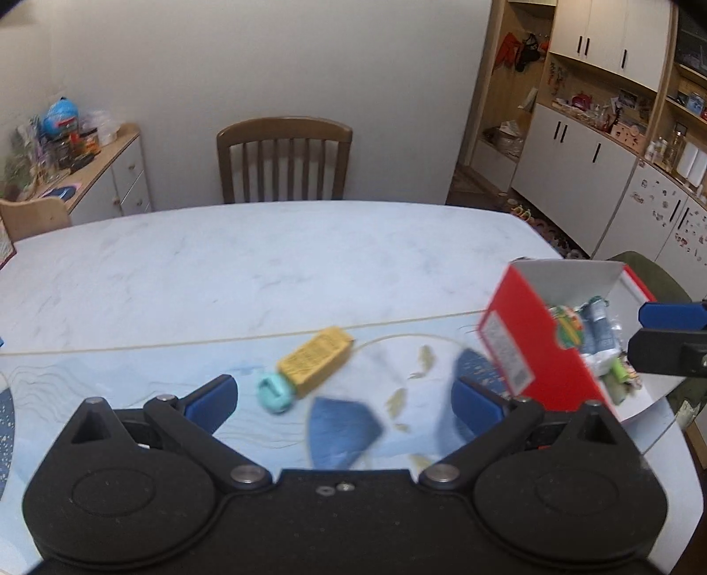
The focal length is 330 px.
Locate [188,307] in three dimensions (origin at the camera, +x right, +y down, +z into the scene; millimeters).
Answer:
(-197, 6, 374)

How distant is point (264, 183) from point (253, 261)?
752 millimetres

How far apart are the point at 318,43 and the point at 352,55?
13.0 centimetres

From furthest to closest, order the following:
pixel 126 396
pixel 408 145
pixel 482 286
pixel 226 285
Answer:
pixel 408 145, pixel 482 286, pixel 226 285, pixel 126 396

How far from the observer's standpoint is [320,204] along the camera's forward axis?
22.97 inches

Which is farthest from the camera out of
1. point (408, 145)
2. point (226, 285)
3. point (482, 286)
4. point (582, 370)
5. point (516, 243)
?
point (408, 145)

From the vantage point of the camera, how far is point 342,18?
809 mm

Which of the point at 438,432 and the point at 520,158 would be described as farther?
the point at 520,158

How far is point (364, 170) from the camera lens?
1.27 m

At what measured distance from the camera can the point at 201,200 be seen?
1.16 metres

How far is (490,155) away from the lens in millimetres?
2624

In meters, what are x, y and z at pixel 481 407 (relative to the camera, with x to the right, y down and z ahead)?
(0.049, 0.039, 0.110)

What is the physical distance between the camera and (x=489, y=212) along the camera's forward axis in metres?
0.66

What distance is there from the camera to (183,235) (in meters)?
0.48

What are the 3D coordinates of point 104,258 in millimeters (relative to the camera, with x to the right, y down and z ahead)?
(-390, -70, 421)

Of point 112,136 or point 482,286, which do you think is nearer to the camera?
point 482,286

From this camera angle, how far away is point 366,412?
30.6 cm

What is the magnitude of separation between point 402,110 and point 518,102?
2028mm

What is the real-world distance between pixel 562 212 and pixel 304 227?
2251 millimetres

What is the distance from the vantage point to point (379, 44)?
35.59 inches

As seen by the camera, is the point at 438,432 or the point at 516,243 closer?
the point at 438,432

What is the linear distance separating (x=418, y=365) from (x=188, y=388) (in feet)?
0.80

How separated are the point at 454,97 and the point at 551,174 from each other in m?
1.40
